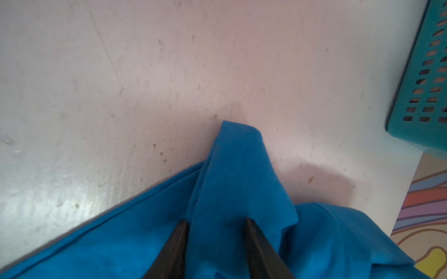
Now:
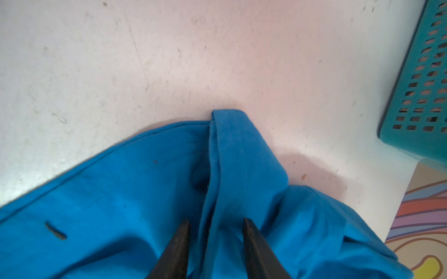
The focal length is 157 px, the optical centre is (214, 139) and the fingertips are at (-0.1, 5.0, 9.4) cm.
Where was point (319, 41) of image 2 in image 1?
[325, 25]
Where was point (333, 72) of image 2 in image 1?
[341, 61]
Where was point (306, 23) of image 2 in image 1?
[311, 4]
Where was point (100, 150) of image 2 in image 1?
[66, 174]
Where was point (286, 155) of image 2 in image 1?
[291, 159]
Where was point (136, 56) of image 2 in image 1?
[103, 51]
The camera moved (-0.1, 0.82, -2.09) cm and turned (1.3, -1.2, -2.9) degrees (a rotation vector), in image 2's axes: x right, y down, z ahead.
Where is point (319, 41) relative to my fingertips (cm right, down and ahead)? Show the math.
Match in image 1: (325, 25)
Lens distortion: small
Without the rotation = (325, 25) rotated by (-1.3, 1.2, 2.9) degrees = (334, 34)
Shift in x = 334 - 319 = 15 px
Pixels from centre = 334 - 214 = 120 px
Depth = (focal length * move right - pixels from centre * move ahead) / shift = (157 * (-0.1) - 120 * (-2.09)) / 15 = (-15.7 - (-250.8)) / 15 = 235.1 / 15 = 15.7 cm
Right of the camera ≈ 10.6 cm
Down from the camera ≈ -9.2 cm
From the fingertips = (right, down, depth) - fingertips = (10.6, -9.2, 15.7) - (-0.1, 5.0, 9.4) = (10.7, -14.2, 6.3) cm
Would closing now pinch that exact spot? no
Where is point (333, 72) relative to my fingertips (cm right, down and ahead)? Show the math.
Match in image 1: (341, 61)
Lens distortion: small
Without the rotation = (341, 61) rotated by (-1.3, 1.2, 2.9) degrees = (349, 71)
Shift in x = 349 - 333 = 16 px
Pixels from centre = 349 - 214 = 135 px
Depth = (focal length * move right - pixels from centre * move ahead) / shift = (157 * (-0.1) - 135 * (-2.09)) / 16 = (-15.7 - (-282.15)) / 16 = 266.45 / 16 = 16.7 cm
Right of the camera ≈ 12.8 cm
Down from the camera ≈ -6.6 cm
From the fingertips = (right, down, depth) - fingertips = (12.8, -6.6, 16.7) - (-0.1, 5.0, 9.4) = (12.9, -11.6, 7.3) cm
Would closing now pinch that exact spot? no
